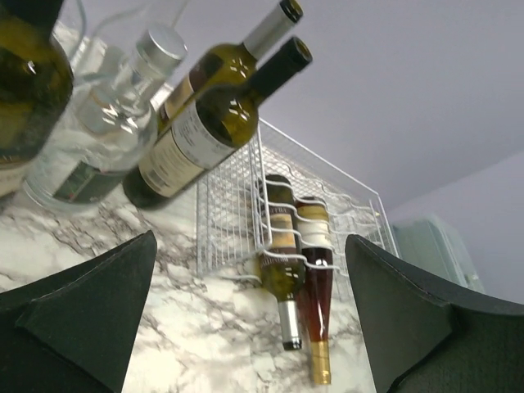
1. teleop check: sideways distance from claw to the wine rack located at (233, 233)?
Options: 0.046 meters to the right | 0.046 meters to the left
0.046 meters to the left
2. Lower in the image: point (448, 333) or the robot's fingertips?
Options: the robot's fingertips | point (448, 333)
point (448, 333)
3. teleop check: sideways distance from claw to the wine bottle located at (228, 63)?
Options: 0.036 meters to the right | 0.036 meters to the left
0.036 meters to the left
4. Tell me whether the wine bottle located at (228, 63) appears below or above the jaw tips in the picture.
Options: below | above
above
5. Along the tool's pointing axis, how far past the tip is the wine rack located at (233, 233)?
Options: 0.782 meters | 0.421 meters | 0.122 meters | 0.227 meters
0.227 meters
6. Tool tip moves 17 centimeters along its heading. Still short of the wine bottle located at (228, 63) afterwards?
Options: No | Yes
Yes
